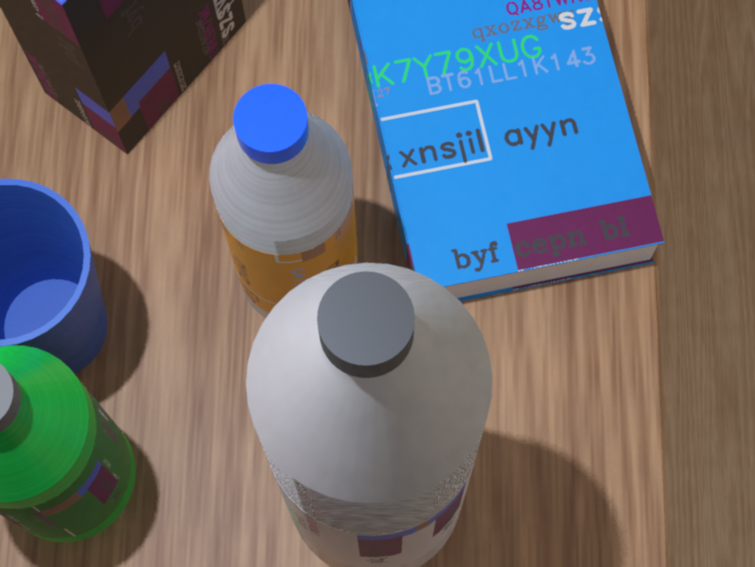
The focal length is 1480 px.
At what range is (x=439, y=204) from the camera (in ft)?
2.495

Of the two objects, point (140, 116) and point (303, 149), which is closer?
point (303, 149)

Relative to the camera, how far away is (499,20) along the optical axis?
79.2 cm

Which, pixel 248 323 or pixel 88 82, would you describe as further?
pixel 248 323

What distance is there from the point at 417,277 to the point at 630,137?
27.8 centimetres

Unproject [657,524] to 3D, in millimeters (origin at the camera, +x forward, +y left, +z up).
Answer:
(743, -140, -121)

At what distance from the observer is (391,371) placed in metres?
0.463

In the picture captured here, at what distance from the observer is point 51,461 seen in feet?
2.036

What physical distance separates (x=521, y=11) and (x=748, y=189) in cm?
98.1

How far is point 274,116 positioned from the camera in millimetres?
598

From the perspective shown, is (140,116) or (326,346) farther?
(140,116)

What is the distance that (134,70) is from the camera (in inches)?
29.40

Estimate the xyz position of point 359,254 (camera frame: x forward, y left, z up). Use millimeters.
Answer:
(787, 9, 15)

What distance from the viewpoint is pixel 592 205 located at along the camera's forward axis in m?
0.760

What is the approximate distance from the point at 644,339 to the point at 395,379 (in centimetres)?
32.7

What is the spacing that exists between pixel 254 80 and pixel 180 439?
0.204 meters

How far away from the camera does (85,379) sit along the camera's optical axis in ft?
2.518
